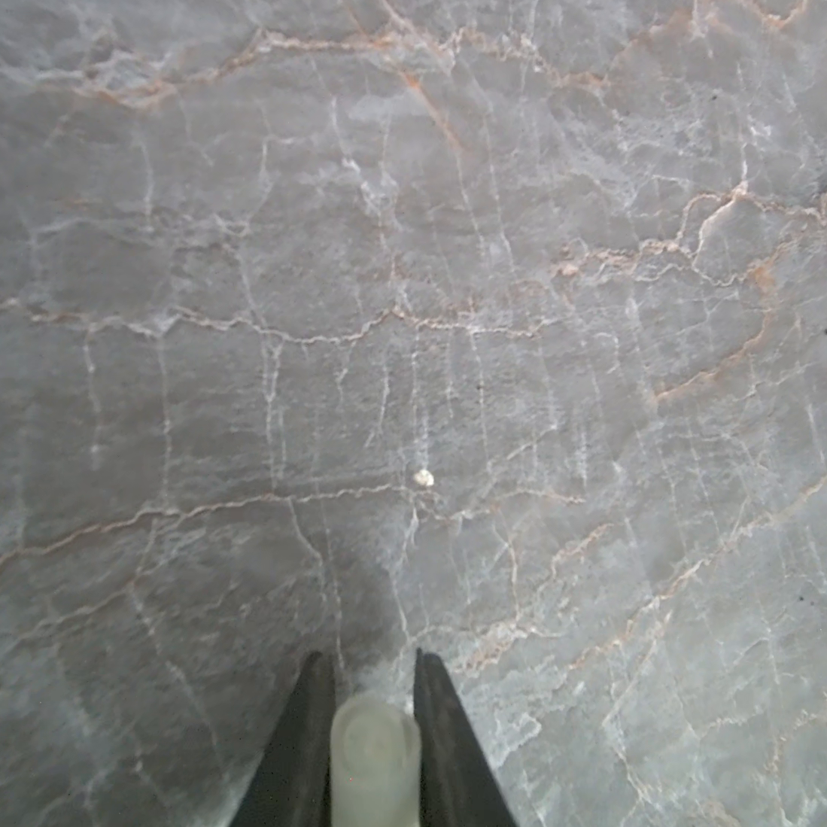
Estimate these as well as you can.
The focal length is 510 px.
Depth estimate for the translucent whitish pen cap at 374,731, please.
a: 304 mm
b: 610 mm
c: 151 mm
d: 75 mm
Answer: d
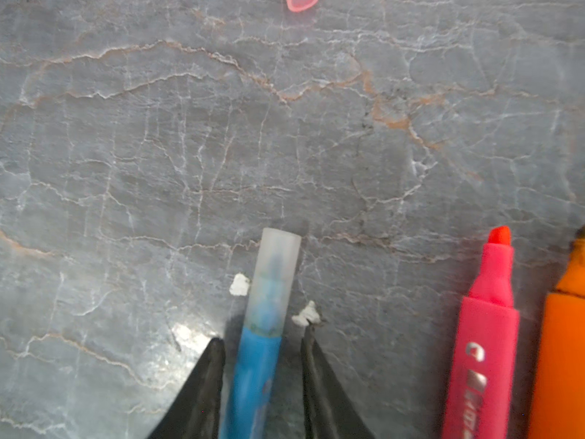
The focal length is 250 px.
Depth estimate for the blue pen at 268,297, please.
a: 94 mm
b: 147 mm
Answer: a
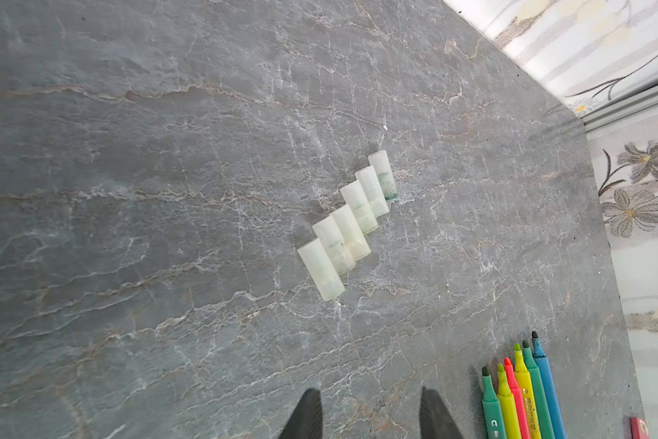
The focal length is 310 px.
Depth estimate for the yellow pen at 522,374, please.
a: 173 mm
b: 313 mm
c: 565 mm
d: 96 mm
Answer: b
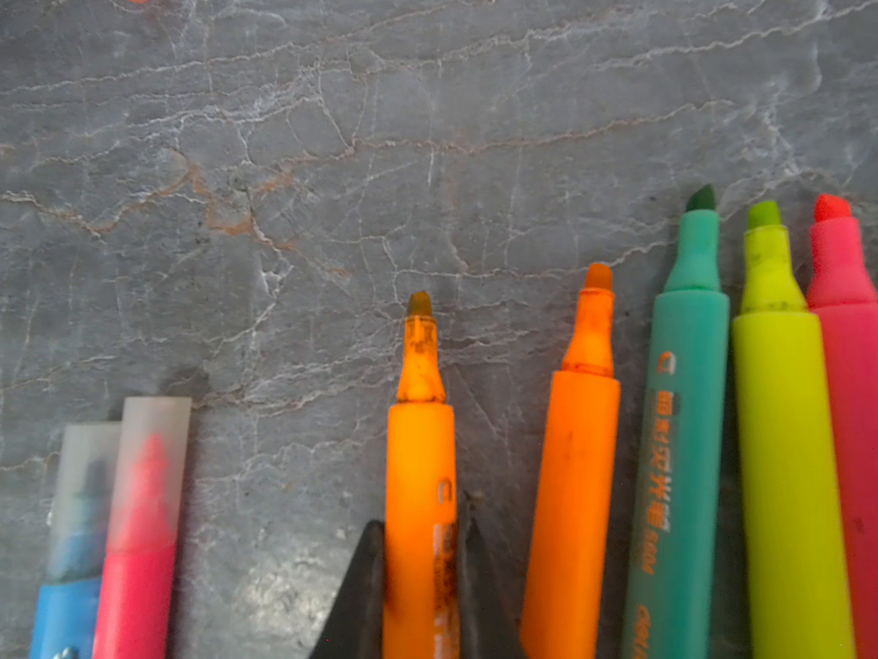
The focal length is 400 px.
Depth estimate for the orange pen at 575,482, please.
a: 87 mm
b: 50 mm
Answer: a
